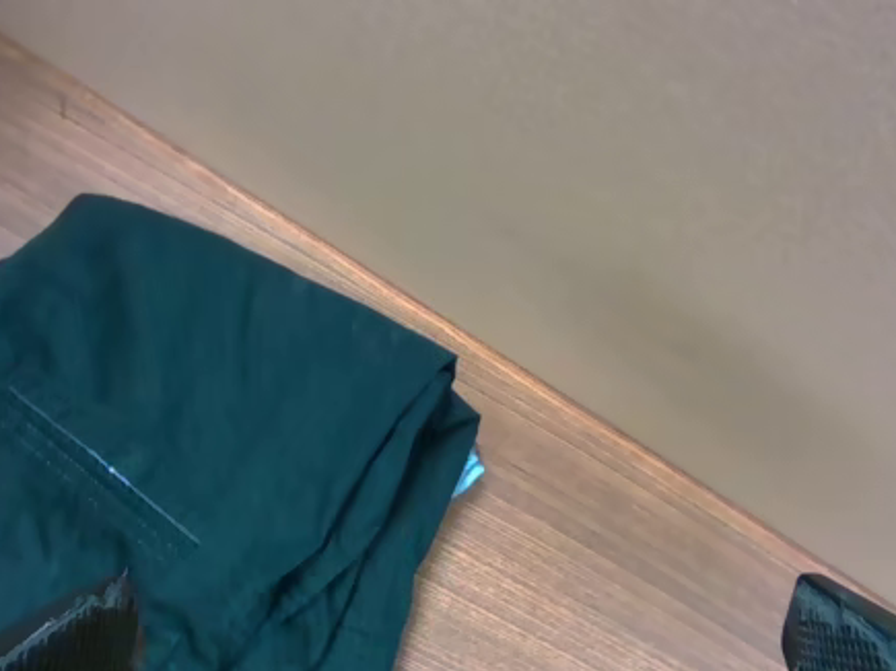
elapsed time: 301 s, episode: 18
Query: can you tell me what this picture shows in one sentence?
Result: a dark teal-green piece of fabric, loosely folded, lies on a wood-grain surface beside a plain beige area, with dark gripper fingers poking in at the bottom corners.
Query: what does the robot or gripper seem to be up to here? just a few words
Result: handling or folding a garment
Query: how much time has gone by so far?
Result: 301 seconds have gone by so far.
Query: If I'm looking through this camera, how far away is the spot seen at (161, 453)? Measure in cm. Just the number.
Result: 35.7
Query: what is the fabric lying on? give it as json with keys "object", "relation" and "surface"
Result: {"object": "dark green fabric", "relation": "on", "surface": "wooden surface"}
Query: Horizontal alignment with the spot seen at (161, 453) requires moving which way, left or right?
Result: left
